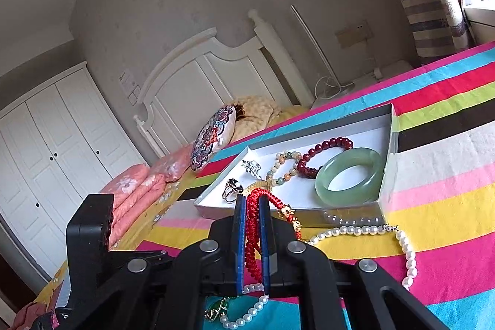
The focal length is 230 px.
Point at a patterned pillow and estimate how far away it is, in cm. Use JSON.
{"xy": [215, 133], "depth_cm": 101.9}
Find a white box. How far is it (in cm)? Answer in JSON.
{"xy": [372, 129], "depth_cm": 28.8}
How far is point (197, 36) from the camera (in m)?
1.208
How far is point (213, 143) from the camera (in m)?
1.007
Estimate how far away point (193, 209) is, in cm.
42.9
